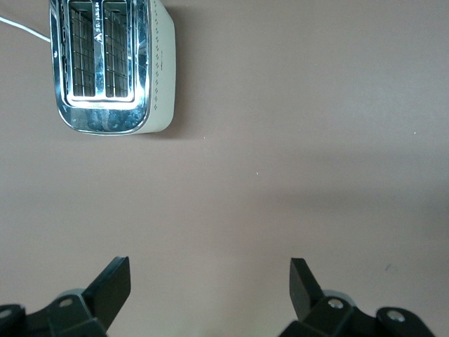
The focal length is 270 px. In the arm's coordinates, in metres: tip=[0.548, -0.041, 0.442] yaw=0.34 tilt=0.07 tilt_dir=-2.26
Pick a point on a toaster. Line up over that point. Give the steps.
Toaster: pixel (114, 49)
Where the gripper would land: (234, 174)
Gap right in the picture ~ -0.185 m
Gap up in the picture ~ 0.228 m
Picture right, in the arm's axes = (cos(yaw), sin(yaw)) = (cos(0.34), sin(0.34)) = (0.943, 0.333)
Picture up, in the arm's axes = (-sin(yaw), cos(yaw)) = (-0.333, 0.943)
Move = gap right * picture right + gap up * picture up = -0.185 * (0.943, 0.333) + 0.228 * (-0.333, 0.943) = (-0.250, 0.153) m
Goal = tip + move = (0.548, -0.041) + (-0.250, 0.153) = (0.298, 0.112) m
Length of the move = sqrt((-0.250)**2 + 0.153**2) = 0.293 m
Lined up to begin with (within 0.02 m)? 0.293 >= 0.02, so no
